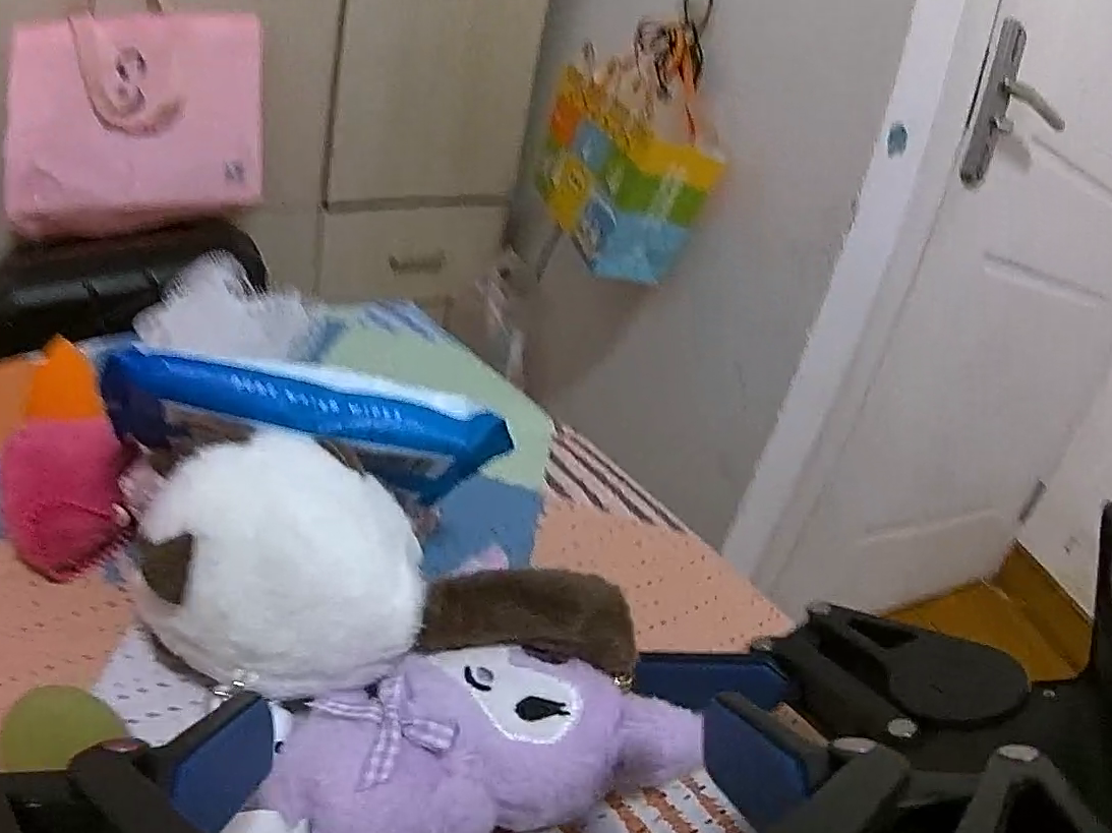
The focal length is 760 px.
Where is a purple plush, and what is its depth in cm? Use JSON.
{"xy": [474, 753], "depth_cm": 18.2}
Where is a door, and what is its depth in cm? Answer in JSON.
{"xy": [1034, 305], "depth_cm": 89.8}
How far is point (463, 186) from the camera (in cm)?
116.6
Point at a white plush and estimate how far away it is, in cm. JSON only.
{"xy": [281, 559], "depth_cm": 18.6}
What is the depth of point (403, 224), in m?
1.157
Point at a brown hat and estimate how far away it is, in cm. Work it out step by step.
Position in the image: (525, 610)
Opposite edges: (426, 600), (634, 630)
Span in the image = sqrt((634 - 426)**2 + (630 - 600)**2) = 210 px
True span ~ 5.8 cm
Distance = focal length * true span / span in the image = 760 * 5.8 / 210 = 21.0 cm
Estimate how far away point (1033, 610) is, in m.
1.370
